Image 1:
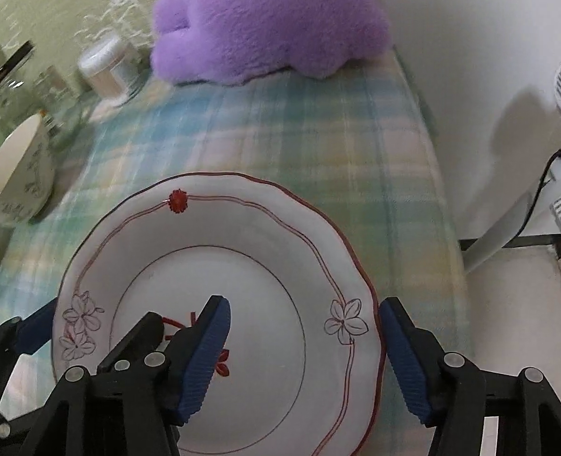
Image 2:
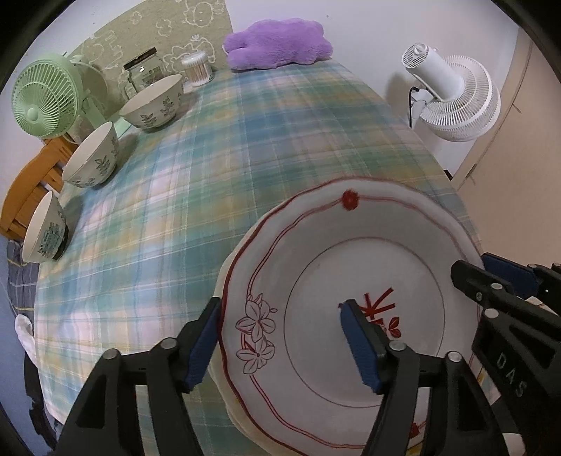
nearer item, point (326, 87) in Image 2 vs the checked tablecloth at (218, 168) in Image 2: the checked tablecloth at (218, 168) in Image 2
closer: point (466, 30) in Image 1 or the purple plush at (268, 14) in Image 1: the purple plush at (268, 14) in Image 1
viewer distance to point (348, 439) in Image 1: 8.2 cm
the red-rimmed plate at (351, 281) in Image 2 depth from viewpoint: 12.9 cm
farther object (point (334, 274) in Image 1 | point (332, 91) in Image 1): point (332, 91) in Image 1
